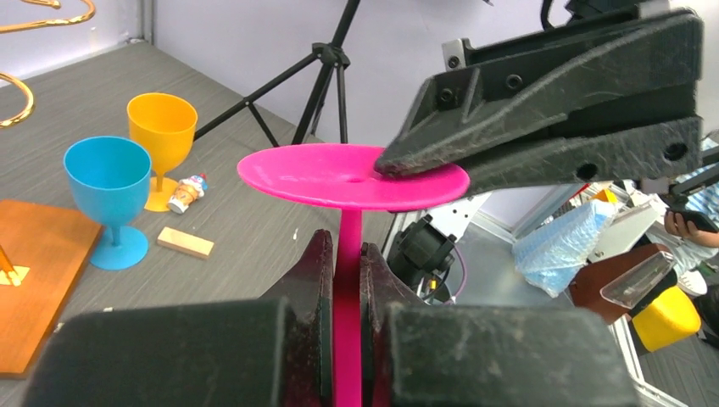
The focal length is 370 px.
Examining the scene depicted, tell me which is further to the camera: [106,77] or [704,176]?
[704,176]

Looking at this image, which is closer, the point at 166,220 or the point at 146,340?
the point at 146,340

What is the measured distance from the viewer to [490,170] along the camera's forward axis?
0.133 m

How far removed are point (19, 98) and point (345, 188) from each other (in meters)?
0.775

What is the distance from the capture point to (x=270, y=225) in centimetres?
64.0

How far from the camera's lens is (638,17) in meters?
0.141

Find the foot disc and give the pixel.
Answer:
(339, 175)

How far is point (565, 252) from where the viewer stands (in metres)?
0.739

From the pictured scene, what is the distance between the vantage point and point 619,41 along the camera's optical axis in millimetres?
130

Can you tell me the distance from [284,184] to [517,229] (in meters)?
0.875

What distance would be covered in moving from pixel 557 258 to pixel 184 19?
3.181 feet

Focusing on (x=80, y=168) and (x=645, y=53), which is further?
(x=80, y=168)

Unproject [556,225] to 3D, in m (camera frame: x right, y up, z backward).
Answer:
(0.414, -0.044, -0.765)

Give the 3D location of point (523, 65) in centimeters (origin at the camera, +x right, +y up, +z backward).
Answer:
(6.9, 5.9, -15.4)

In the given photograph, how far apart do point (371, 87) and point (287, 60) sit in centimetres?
19.9

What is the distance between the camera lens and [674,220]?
1.090 meters

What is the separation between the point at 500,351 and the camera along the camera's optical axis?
0.032 meters

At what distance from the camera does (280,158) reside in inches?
5.02
